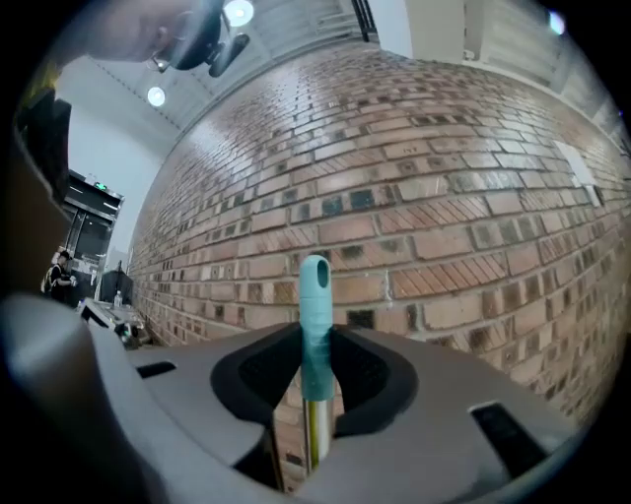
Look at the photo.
Prompt: depth from camera for pixel <188, 341>
(Unit: centimetres) Roughly is fine.
Response: About 40 cm.

Prompt: Tell me if pixel <237, 212> is farther away than the handle located at <314, 324>.
Response: Yes.

Prompt: camera to pixel <315, 346> longer than camera to pixel <271, 233>?
Response: No.

Prompt: How far does the camera sit from pixel <390, 166>? (Unit: centimetres) Roughly is fine.
Response: About 29 cm.

Prompt: If I drew a straight line from pixel <237, 212> to the handle located at <314, 324>, how long would it be? (Unit: centimetres) Roughly is fine.
Response: About 46 cm.

Prompt: am i right that pixel <299, 116> is further from camera than pixel <434, 320>
Response: Yes.

Prompt: Please give distance of pixel <434, 320> from pixel <271, 233>. (Unit: centimetres) Roughly is fine.
Response: About 38 cm.

